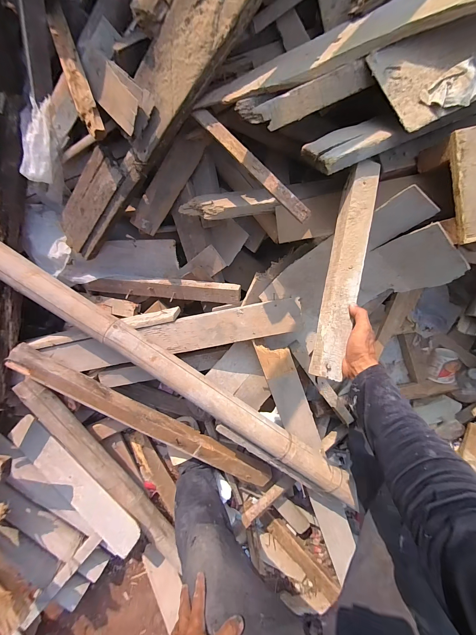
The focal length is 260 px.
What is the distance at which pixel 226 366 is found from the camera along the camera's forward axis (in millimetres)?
870

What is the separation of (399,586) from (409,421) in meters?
0.286

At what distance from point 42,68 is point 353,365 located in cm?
107.6

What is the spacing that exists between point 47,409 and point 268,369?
2.320 ft

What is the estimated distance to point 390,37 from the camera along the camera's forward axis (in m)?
0.448

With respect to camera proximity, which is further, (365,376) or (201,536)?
(201,536)

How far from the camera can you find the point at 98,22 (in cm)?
63.0

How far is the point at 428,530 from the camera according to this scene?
0.935 feet

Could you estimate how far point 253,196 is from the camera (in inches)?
26.65

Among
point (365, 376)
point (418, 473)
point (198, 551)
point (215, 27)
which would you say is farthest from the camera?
point (198, 551)

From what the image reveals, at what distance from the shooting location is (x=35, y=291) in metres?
0.676

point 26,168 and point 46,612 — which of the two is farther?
point 46,612

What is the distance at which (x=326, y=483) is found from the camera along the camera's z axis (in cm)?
76.2

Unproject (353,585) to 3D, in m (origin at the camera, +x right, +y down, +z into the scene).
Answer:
(0.208, 0.484, 0.469)

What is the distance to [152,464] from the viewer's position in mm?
1016

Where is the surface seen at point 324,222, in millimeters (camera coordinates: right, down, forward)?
(214, -234, 639)

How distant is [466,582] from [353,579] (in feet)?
1.195

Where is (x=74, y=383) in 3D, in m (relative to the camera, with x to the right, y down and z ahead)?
(-0.517, 0.210, 0.821)

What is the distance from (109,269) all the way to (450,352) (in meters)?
1.311

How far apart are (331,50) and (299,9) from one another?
164 millimetres

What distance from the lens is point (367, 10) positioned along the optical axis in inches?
18.74

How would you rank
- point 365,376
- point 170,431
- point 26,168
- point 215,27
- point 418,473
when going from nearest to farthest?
1. point 418,473
2. point 365,376
3. point 215,27
4. point 26,168
5. point 170,431
